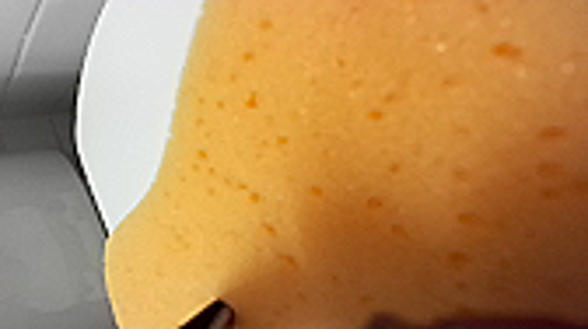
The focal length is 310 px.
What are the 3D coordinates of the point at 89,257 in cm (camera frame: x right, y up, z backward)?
(-26.2, -12.0, -40.5)

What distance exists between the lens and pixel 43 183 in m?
0.411

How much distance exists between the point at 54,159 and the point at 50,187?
0.165 feet

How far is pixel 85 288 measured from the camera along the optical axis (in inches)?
15.58

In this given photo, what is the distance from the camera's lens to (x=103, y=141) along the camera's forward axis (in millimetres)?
284

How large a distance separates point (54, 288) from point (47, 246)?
0.172ft

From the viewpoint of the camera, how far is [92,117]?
0.284 meters

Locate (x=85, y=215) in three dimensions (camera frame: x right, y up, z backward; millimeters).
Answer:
(-275, -66, -418)

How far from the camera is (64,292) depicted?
0.379m

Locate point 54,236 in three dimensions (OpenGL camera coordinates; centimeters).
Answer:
(-29.6, -8.8, -38.8)

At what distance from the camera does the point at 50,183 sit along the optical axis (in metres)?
0.415

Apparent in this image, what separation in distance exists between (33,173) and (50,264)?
12.9cm

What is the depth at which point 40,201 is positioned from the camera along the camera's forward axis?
0.397m

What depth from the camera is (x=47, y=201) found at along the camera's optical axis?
402mm

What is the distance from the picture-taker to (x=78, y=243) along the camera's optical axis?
0.402 metres
